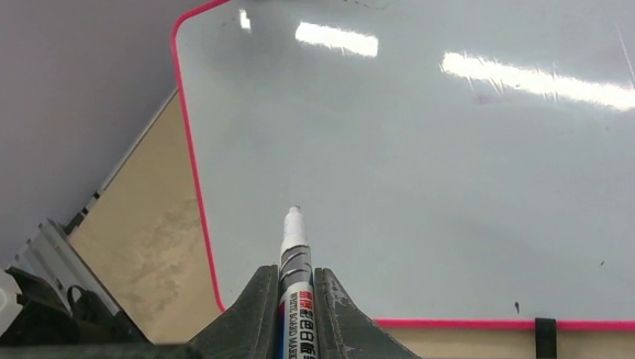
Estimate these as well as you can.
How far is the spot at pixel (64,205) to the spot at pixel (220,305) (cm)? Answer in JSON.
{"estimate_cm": 41.8}
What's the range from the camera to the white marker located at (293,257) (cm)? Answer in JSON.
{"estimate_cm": 14.5}
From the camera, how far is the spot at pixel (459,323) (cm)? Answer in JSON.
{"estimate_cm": 35.4}
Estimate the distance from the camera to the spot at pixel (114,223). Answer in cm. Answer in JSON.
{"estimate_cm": 65.4}
